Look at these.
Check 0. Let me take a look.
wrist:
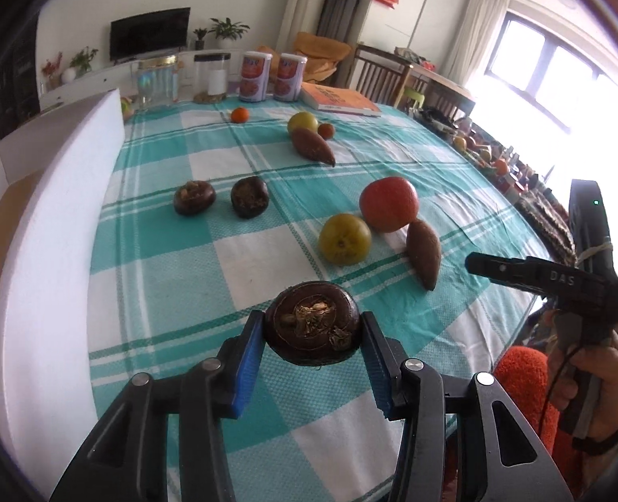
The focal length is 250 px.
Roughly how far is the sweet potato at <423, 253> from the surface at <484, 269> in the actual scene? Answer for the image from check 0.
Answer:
Around 8.2 cm.
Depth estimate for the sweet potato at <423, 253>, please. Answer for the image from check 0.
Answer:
Roughly 24.3 cm from the viewpoint.
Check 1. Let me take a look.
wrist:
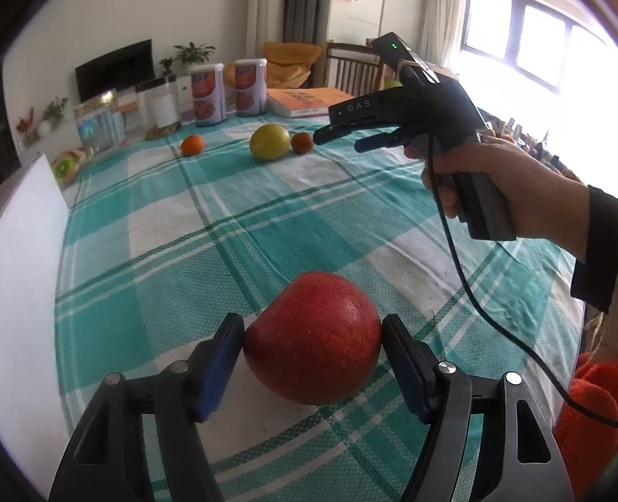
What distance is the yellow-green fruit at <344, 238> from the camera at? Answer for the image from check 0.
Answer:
21.6 cm from the camera.
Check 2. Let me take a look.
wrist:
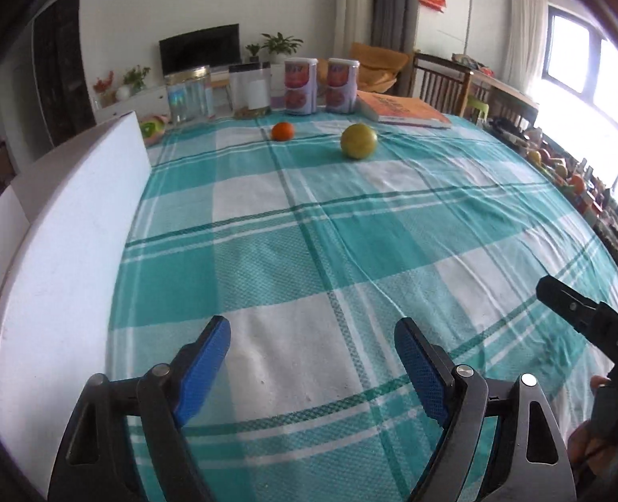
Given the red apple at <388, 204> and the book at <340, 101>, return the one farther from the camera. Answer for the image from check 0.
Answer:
The farther one is the book.
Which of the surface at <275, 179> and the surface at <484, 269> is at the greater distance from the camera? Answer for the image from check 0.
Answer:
The farther one is the surface at <275, 179>.
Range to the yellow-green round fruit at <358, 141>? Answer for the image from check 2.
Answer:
Its depth is about 29.2 cm.
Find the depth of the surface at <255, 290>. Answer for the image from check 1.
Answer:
I'd say 17.2 cm.
